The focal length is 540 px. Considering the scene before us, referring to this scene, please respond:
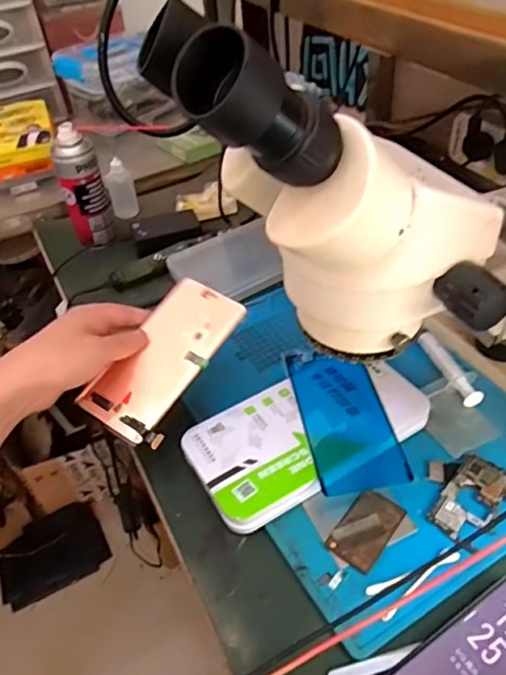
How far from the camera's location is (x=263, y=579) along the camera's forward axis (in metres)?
0.383

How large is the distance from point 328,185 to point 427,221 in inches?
2.27

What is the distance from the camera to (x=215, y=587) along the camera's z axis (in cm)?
38.3

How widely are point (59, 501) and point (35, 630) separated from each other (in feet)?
0.839

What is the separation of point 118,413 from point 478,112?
1.879 feet

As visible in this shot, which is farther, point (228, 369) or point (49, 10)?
point (49, 10)

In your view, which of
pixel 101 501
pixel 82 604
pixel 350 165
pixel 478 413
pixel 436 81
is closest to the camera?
pixel 350 165

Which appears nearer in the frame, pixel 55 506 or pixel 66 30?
pixel 66 30

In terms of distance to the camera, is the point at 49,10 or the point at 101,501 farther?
the point at 101,501

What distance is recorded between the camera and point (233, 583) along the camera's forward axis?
383 mm

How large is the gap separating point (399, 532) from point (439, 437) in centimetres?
9.7

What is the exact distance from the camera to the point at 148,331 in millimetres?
488

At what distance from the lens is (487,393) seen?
1.578 feet

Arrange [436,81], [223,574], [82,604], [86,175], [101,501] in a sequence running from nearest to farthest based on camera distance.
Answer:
[223,574], [86,175], [436,81], [82,604], [101,501]

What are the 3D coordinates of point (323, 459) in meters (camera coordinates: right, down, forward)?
(0.056, 0.097, 0.428)

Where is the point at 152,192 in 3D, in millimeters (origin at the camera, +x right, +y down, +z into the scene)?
(-147, -212, 787)

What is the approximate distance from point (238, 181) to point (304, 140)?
0.085 metres

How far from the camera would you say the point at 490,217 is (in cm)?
30.0

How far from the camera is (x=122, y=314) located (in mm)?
469

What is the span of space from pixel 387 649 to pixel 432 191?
283 millimetres

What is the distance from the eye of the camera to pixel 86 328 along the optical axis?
0.434 m

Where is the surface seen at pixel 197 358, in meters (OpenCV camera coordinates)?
(-0.048, 0.018, 0.471)

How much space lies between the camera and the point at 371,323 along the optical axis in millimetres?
340
